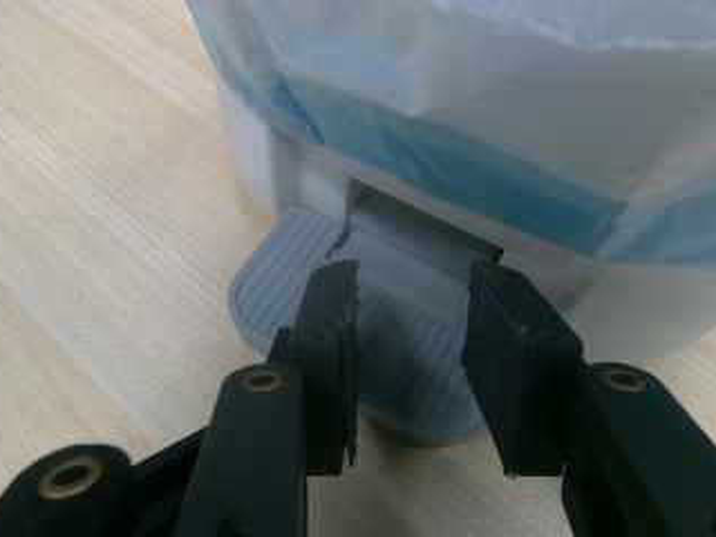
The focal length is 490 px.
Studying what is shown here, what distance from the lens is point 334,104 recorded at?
6.8cm

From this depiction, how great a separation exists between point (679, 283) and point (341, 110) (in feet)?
0.24

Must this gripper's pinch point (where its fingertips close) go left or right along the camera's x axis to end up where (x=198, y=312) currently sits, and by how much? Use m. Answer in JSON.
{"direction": "left", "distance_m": 0.053}

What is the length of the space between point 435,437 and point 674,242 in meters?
0.06

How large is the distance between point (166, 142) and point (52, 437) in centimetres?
10.0

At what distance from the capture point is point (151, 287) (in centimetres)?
13.1

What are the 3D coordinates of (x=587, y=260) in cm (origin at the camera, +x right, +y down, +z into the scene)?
(3.8, -0.1, 7.9)

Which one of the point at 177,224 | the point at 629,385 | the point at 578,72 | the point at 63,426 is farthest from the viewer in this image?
the point at 177,224

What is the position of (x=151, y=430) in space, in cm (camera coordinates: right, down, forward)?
(-4.6, 3.6, 10.8)

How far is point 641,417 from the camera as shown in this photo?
5.8cm

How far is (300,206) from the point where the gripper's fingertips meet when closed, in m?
0.03

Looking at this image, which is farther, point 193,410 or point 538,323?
point 193,410

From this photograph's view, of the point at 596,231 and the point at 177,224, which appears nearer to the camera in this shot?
the point at 596,231

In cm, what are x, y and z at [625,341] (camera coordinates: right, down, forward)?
(5.3, 1.4, 9.5)

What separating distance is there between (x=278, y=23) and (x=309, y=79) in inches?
0.42

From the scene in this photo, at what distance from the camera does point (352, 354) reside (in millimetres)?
80

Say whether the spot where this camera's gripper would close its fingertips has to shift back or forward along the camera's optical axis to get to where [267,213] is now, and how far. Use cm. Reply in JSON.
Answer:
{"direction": "forward", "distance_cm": 3.9}

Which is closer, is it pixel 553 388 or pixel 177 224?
pixel 553 388

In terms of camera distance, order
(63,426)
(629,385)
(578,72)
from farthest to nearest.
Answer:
1. (63,426)
2. (629,385)
3. (578,72)

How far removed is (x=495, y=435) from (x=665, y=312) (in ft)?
0.16

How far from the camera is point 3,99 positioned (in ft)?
0.56

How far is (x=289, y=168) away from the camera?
11.3 cm

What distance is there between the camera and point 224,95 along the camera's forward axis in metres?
0.12

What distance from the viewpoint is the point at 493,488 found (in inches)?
4.28

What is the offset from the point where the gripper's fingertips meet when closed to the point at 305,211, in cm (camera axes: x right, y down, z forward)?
(-2.4, -2.0, 0.7)

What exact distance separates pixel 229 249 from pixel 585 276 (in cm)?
9.7

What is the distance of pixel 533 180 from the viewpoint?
60mm
